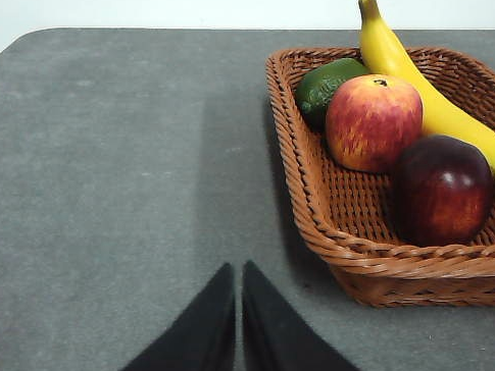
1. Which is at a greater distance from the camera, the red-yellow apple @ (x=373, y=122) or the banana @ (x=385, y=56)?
Between the banana @ (x=385, y=56) and the red-yellow apple @ (x=373, y=122), the one that lies farther from the camera is the banana.
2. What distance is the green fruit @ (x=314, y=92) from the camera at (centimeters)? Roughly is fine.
From where the picture was taken, the green fruit @ (x=314, y=92) is about 39 centimeters away.
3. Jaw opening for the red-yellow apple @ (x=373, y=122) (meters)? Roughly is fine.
The physical width of the red-yellow apple @ (x=373, y=122) comes out to 0.07 meters.
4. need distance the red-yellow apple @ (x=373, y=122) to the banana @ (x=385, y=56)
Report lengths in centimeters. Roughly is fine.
The banana @ (x=385, y=56) lies at a distance from the red-yellow apple @ (x=373, y=122) of about 10 centimeters.
